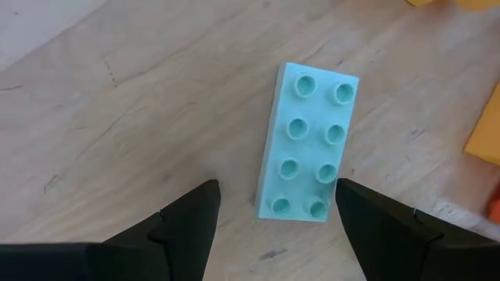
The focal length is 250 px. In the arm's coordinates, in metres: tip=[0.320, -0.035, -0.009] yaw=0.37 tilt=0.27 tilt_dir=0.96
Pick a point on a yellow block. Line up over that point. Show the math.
Yellow block: at (483, 144)
Where the gripper would land: (275, 187)
Gap right in the picture ≈ 0.097 m
Gap up in the picture ≈ 0.016 m
Picture right, in the arm's axes = (cos(yaw), sin(yaw)) = (cos(0.37), sin(0.37)) = (0.932, 0.362)
Picture up, in the arm's axes = (-sin(yaw), cos(yaw)) = (-0.362, 0.932)
Move = gap right · picture right + gap up · picture up = 0.097 · (0.932, 0.362) + 0.016 · (-0.362, 0.932) = (0.085, 0.050) m
Target = tip + move = (0.320, -0.035) + (0.085, 0.050) = (0.405, 0.015) m
Distance to move = √(0.085² + 0.050²) = 0.099 m
Lined up already (within 0.02 m)? 0.099 ≥ 0.02, so no
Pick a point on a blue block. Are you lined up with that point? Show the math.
Blue block: at (315, 92)
Where the gripper would land: (275, 187)
Gap right in the picture ≈ 0.013 m
Gap up in the picture ≈ 0.040 m
Picture right, in the arm's axes = (cos(yaw), sin(yaw)) = (cos(0.37), sin(0.37)) = (0.932, 0.362)
Picture up, in the arm's axes = (-sin(yaw), cos(yaw)) = (-0.362, 0.932)
Move = gap right · picture right + gap up · picture up = 0.013 · (0.932, 0.362) + 0.040 · (-0.362, 0.932) = (-0.002, 0.042) m
Target = tip + move = (0.320, -0.035) + (-0.002, 0.042) = (0.318, 0.007) m
Distance to move = √((-0.002)² + 0.042²) = 0.042 m
Lined up (within 0.02 m)? 0.042 ≥ 0.02, so no
